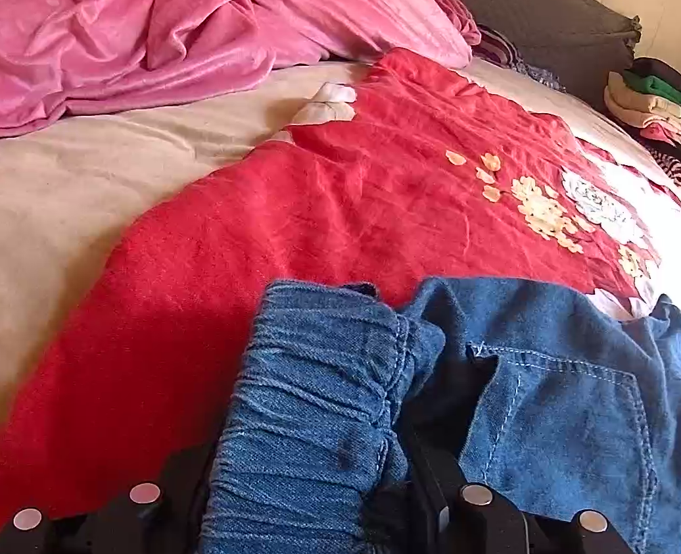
Question: Which is farther out, the spot at pixel (328, 79) or the spot at pixel (133, 458)?
Answer: the spot at pixel (328, 79)

Question: Estimate depth: the spot at pixel (573, 208).
Answer: 32.3 centimeters

Question: How much further from the camera does the spot at pixel (227, 158) appear to be than the spot at pixel (123, 369)?
Answer: 15.5 centimeters

Question: For this image, determine the depth of the spot at pixel (211, 238).
Answer: 15.9 centimeters

